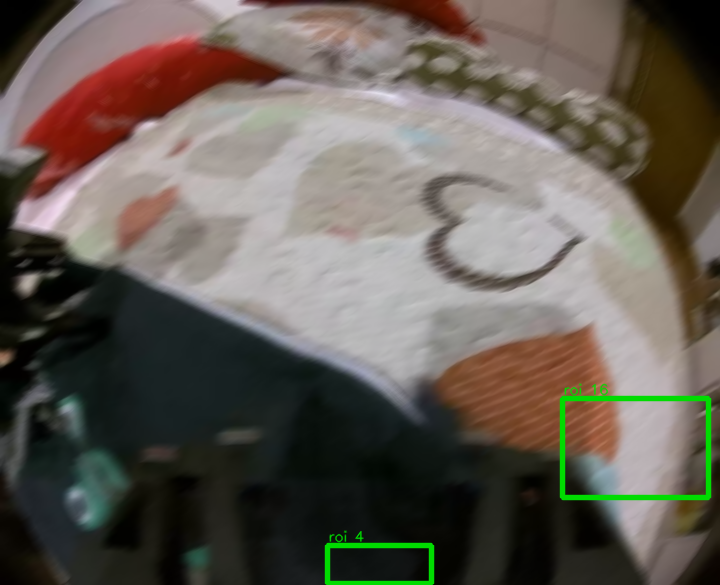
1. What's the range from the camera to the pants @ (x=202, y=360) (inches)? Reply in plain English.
The z-distance from the camera to the pants @ (x=202, y=360) is 4.7 inches.
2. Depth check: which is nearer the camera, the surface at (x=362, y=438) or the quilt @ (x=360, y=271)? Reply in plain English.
Between the surface at (x=362, y=438) and the quilt @ (x=360, y=271), the one more in the foreground is the surface at (x=362, y=438).
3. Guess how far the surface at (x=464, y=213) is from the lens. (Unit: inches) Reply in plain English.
The image puts the surface at (x=464, y=213) at a depth of 6.5 inches.
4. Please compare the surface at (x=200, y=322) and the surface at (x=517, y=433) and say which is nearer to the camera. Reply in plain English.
Between the surface at (x=200, y=322) and the surface at (x=517, y=433), the one that comes first in depth is the surface at (x=517, y=433).
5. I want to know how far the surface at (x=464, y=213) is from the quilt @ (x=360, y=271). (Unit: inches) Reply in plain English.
The distance of the surface at (x=464, y=213) from the quilt @ (x=360, y=271) is about 3.3 inches.
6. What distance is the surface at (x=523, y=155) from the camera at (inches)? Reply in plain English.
Relative to the camera, the surface at (x=523, y=155) sits at a depth of 8.6 inches.
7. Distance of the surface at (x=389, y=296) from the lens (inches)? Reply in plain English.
The camera's distance to the surface at (x=389, y=296) comes out to 5.5 inches.
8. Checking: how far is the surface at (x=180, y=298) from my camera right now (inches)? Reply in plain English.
From where the picture was taken, the surface at (x=180, y=298) is about 5.4 inches away.
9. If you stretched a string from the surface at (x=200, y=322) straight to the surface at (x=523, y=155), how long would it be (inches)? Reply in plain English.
As the crow flies, the surface at (x=200, y=322) to the surface at (x=523, y=155) is 12.6 inches.
